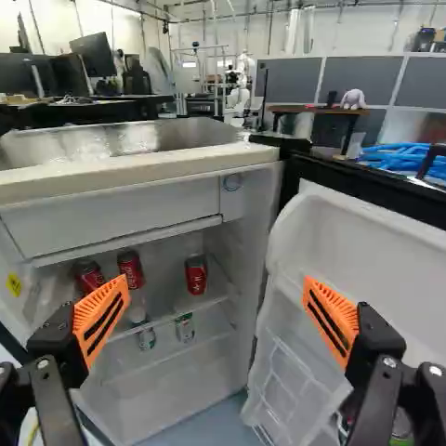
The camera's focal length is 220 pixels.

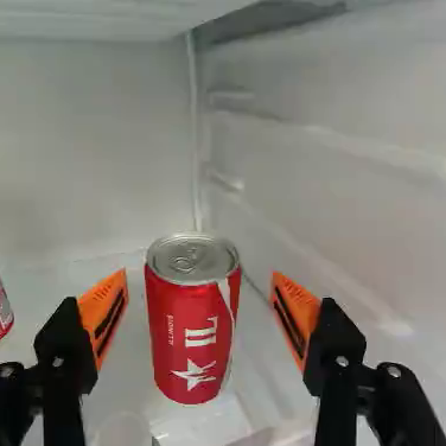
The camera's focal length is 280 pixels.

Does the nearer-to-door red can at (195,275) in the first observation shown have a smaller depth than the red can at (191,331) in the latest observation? No.
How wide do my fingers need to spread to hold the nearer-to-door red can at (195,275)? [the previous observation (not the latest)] 5.8 cm.
